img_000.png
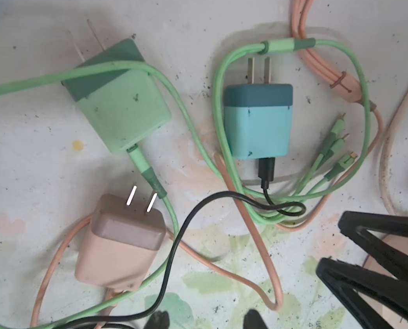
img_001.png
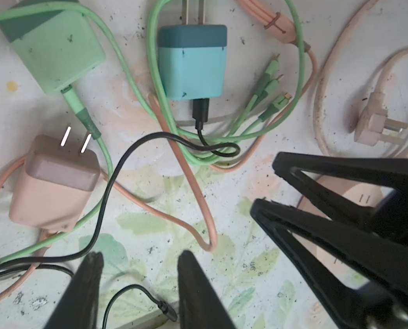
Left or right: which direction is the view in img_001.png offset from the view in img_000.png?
Right

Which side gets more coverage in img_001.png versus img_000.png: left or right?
Right

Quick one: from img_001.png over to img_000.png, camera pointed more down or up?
Up

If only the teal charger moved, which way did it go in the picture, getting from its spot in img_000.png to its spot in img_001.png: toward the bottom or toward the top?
Toward the top

